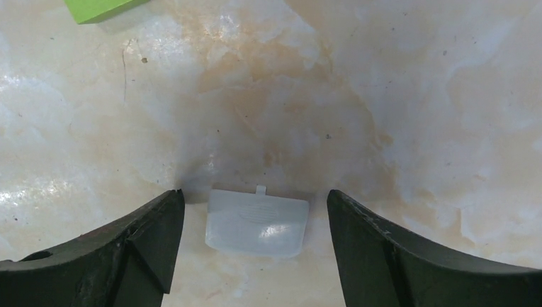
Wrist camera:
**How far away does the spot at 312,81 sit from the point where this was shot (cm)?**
12.9 centimetres

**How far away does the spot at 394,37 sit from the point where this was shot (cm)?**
12.2 centimetres

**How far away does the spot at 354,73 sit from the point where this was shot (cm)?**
12.7 centimetres

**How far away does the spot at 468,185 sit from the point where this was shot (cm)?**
15.0 centimetres

